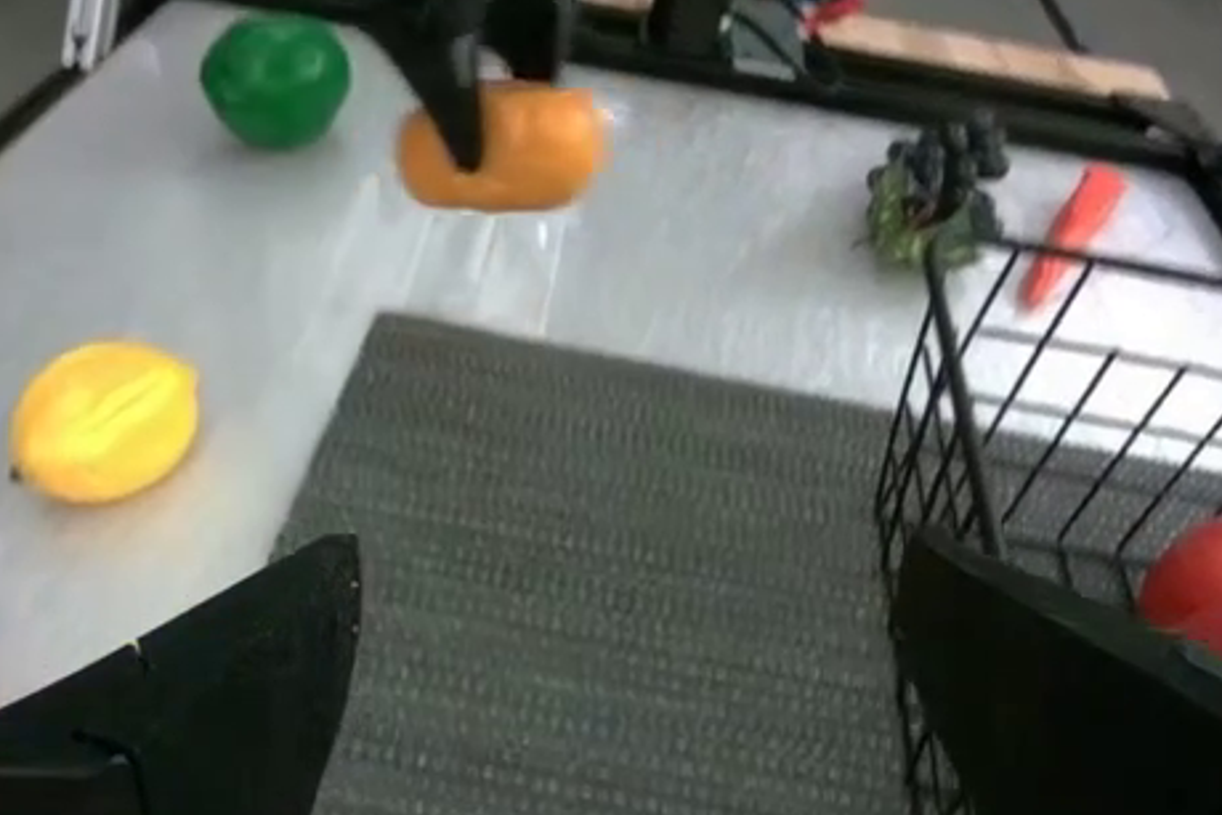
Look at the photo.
- With the gripper opened to 1.6 inches, will the greenish fruit at pixel (272, 70) fit between the fingers? True or false?
= false
